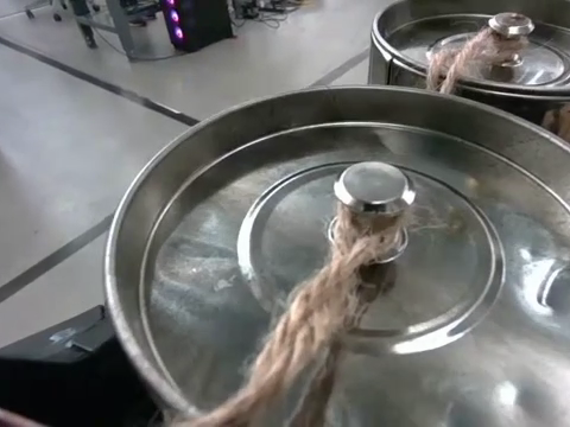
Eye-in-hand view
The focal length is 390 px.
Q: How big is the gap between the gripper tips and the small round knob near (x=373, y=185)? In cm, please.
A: 3.0cm
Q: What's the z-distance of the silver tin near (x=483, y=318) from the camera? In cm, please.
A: 9.1cm
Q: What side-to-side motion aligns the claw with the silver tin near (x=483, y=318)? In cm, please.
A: 3.0cm to the right
